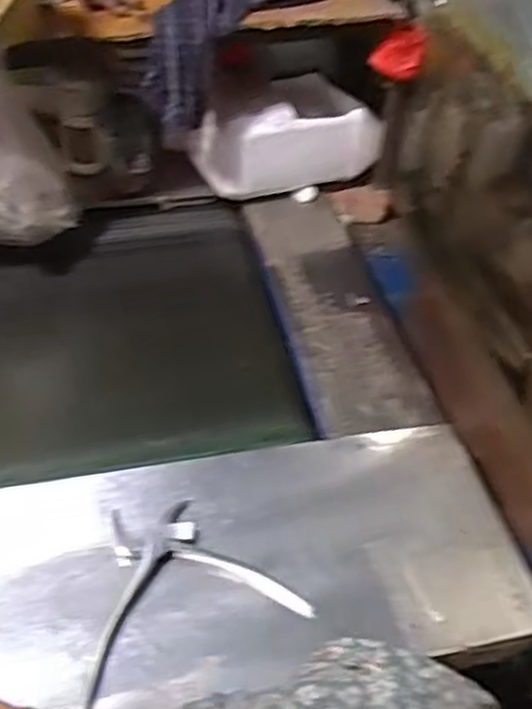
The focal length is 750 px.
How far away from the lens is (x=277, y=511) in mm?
719

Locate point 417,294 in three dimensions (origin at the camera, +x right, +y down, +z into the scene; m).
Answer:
(0.212, -0.084, 1.045)

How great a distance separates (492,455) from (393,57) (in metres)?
0.527

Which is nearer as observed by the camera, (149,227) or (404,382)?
(404,382)

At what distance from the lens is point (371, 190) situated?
1155 mm

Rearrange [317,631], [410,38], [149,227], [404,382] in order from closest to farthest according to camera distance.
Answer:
[317,631] < [404,382] < [410,38] < [149,227]

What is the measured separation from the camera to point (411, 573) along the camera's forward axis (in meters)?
0.688

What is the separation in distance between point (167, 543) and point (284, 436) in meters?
0.178

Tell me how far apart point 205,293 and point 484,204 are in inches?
15.97

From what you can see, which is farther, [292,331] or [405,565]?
[292,331]

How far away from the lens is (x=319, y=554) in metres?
0.694

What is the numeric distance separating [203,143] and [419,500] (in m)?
0.645

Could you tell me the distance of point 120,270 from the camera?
3.286 ft

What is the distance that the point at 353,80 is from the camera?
1.211 m

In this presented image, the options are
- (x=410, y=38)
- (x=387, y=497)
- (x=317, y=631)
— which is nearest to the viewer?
(x=317, y=631)

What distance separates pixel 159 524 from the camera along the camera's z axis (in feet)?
2.299

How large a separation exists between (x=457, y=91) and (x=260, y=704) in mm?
795

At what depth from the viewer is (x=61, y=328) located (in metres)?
0.929

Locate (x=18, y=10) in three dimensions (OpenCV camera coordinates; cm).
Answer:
(-26.6, -37.0, 77.8)

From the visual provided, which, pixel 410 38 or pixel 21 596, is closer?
pixel 21 596

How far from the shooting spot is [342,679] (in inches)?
22.40

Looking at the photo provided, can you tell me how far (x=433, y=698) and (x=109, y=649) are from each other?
0.259 metres

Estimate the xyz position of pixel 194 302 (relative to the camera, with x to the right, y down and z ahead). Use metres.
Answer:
(-0.090, -0.066, 0.950)
